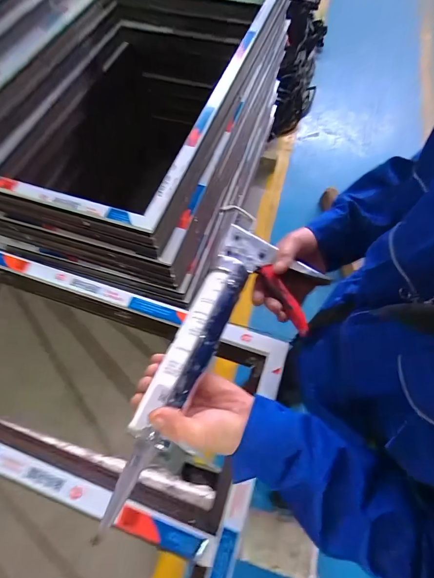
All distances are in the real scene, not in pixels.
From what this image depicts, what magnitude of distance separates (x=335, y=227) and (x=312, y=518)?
1.171 feet

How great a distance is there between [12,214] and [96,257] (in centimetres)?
22.8

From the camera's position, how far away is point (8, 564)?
125.9 cm

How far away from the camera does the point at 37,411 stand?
4.077 ft

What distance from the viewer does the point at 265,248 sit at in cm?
43.7

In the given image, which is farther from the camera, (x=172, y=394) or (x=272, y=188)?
(x=272, y=188)

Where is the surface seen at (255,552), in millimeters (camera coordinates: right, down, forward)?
(60, 408, 479)

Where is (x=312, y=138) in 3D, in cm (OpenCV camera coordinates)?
(65.4, -102.6, 211.6)

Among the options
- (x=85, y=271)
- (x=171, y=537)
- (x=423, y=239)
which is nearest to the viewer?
(x=423, y=239)

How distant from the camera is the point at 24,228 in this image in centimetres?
86.2

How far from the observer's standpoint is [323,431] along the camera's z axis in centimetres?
33.7

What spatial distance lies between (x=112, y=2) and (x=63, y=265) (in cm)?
104.2

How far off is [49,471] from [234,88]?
1068 millimetres

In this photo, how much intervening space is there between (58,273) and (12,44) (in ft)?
3.410

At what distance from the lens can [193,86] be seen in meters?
1.501

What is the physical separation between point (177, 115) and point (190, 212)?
3.234 ft

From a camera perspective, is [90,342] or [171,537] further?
[90,342]

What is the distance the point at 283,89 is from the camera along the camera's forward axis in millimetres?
1962

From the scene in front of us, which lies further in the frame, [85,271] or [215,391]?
[85,271]

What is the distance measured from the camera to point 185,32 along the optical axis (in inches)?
51.19

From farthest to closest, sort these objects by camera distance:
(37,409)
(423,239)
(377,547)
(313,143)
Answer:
(313,143) > (37,409) > (377,547) > (423,239)

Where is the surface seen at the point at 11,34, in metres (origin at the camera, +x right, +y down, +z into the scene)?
(-0.695, -0.860, 1.049)

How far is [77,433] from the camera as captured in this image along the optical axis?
4.172 ft
